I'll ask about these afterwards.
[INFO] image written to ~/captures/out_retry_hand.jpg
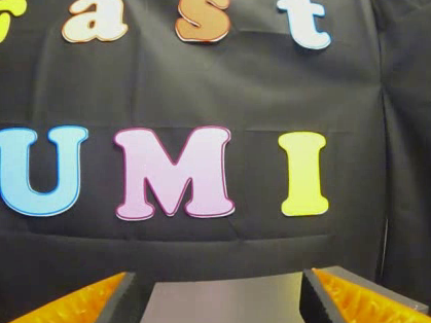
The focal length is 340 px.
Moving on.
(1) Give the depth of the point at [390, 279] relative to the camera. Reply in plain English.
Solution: I'd estimate 1016 mm.
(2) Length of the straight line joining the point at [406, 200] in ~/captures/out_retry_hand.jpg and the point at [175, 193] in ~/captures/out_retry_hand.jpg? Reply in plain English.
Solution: Around 762 mm, point to point.
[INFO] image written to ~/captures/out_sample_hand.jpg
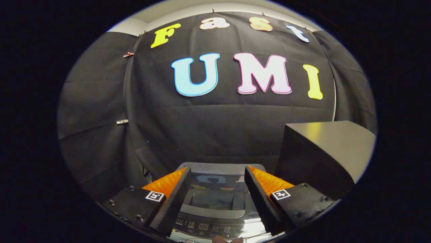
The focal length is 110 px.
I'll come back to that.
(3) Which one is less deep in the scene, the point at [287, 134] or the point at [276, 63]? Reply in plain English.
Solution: The point at [287, 134] is in front.
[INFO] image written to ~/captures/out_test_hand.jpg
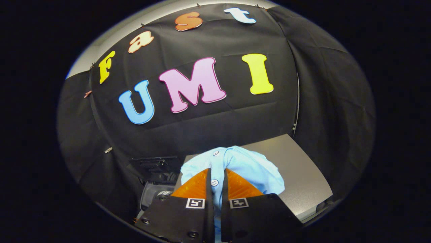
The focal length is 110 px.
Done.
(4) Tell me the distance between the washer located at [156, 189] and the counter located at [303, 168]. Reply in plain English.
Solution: Around 760 mm.
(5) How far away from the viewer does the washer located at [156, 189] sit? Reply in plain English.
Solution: The depth is 503 mm.
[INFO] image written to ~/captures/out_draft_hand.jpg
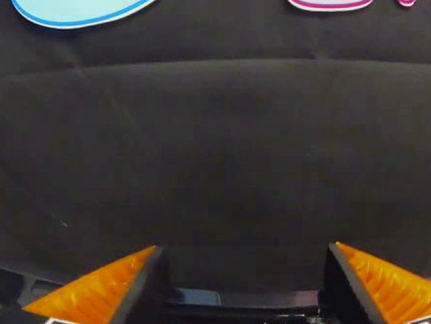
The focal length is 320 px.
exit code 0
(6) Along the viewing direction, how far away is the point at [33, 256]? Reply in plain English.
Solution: The point at [33, 256] sits about 685 mm away.
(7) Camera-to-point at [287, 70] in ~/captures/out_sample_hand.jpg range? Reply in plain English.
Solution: The point at [287, 70] in ~/captures/out_sample_hand.jpg sits about 547 mm away.
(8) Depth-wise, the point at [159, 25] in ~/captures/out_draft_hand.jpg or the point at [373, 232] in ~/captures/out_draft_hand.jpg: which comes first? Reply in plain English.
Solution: It looks like the point at [159, 25] in ~/captures/out_draft_hand.jpg is nearer.
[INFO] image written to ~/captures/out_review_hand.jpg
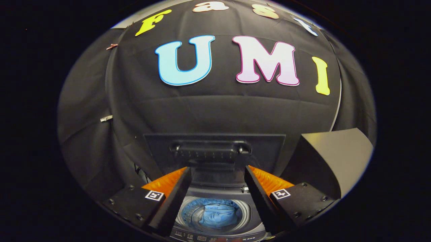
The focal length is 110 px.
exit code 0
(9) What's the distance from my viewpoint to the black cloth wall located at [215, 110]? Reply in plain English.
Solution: It's roughly 548 mm from the lens.
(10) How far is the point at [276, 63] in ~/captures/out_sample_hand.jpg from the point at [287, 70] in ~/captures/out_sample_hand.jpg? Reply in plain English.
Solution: Estimated: 96 mm.
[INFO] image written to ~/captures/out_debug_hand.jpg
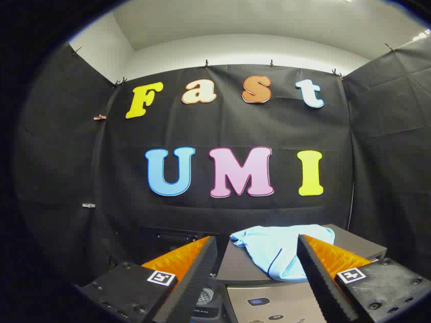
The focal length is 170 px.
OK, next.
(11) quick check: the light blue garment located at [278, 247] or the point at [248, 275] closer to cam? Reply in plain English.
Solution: I'd say the point at [248, 275].
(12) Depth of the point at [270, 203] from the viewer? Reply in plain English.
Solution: 868 mm from the camera.
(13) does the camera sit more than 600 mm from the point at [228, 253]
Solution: nope
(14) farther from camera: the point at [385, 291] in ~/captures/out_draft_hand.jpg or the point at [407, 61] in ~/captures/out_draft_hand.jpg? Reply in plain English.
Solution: The point at [407, 61] in ~/captures/out_draft_hand.jpg sits farther back.
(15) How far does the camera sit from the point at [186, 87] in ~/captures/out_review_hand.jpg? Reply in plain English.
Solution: About 505 mm.
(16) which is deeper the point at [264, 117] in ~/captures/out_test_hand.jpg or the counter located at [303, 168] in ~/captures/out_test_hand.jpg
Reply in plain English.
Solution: The more distant is the point at [264, 117] in ~/captures/out_test_hand.jpg.
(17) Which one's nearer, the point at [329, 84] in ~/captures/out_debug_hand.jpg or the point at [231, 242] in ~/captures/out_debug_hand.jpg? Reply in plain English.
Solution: That's the point at [231, 242] in ~/captures/out_debug_hand.jpg.
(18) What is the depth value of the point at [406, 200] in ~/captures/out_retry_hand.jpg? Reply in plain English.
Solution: Roughly 997 mm from the viewpoint.
